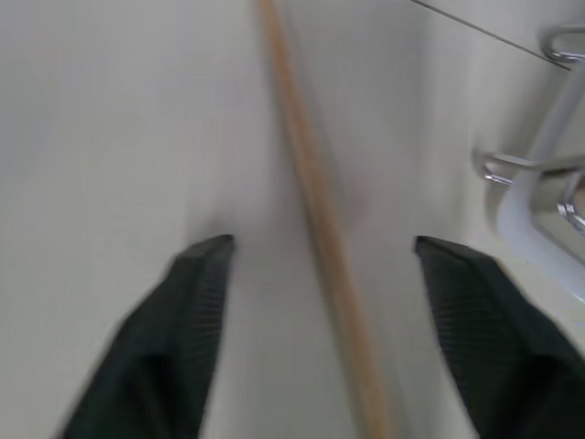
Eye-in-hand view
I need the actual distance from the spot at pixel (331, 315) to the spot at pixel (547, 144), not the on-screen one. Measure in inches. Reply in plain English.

About 3.7 inches apart.

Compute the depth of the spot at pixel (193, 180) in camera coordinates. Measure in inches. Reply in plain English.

4.3 inches.

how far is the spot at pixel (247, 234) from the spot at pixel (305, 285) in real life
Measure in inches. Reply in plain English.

My estimate is 0.9 inches.

